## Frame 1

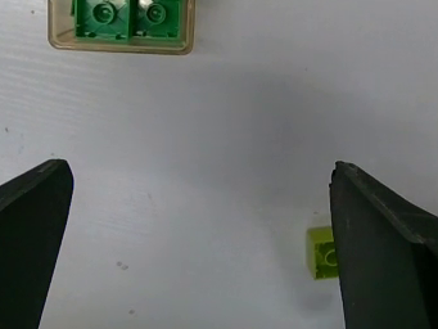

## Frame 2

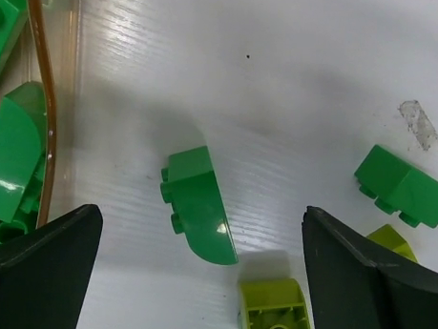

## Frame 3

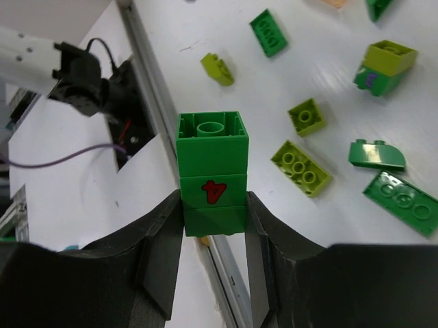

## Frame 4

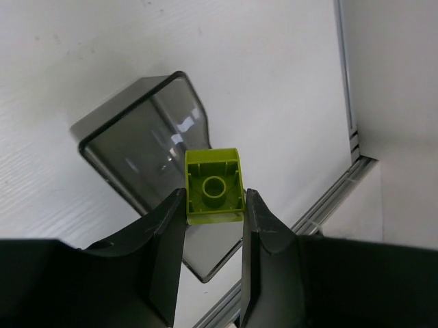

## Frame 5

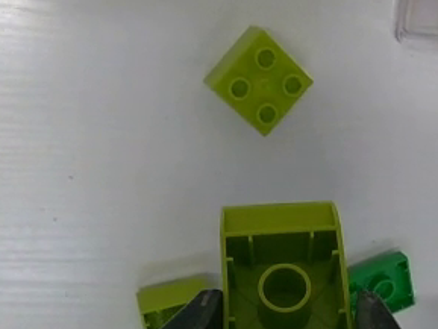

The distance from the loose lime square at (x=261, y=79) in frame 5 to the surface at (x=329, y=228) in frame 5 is 11.0 centimetres.
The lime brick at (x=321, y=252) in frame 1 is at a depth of 38.0 centimetres.
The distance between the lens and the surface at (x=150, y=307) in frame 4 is 7.5 centimetres.
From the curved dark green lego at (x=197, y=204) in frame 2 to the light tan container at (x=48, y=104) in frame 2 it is 6.8 centimetres.
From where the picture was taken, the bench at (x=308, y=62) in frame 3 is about 33.0 centimetres away.
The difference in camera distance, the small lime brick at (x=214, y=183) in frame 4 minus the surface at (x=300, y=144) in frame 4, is -20.6 centimetres.
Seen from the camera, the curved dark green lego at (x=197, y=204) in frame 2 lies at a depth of 15.4 centimetres.
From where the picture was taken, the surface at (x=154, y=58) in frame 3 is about 50.8 centimetres away.
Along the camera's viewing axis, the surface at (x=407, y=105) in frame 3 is 26.4 centimetres out.
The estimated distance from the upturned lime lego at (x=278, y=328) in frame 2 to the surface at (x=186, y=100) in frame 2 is 12.0 centimetres.
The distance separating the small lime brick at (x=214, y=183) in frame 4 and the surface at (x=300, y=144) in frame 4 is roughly 23.8 centimetres.
